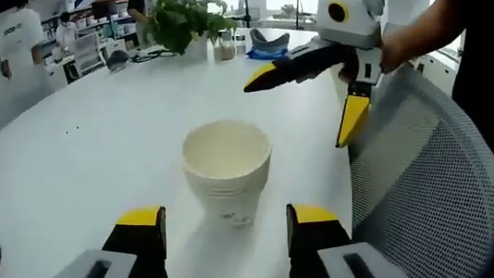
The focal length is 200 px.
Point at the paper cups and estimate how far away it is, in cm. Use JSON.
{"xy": [227, 183], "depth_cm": 12.9}
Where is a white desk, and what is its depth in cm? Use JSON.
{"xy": [64, 162], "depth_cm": 30.0}
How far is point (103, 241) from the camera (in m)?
0.174
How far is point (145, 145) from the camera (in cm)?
34.7
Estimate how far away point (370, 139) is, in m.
0.272
